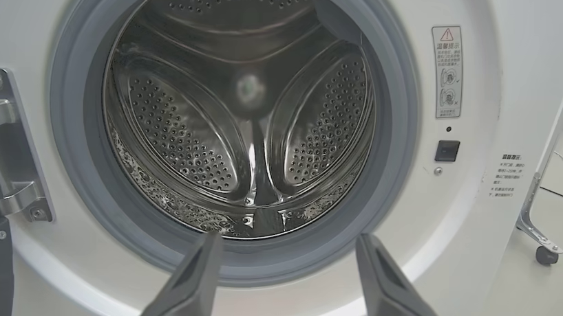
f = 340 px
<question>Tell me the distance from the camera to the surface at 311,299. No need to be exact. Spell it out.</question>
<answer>Thirty-six centimetres.</answer>
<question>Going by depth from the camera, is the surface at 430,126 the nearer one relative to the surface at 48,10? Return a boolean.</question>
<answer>False</answer>
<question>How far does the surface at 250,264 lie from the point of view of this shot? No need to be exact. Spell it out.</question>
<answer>Thirty-five centimetres.</answer>
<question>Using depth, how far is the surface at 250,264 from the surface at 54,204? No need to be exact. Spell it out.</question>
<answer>Nineteen centimetres.</answer>
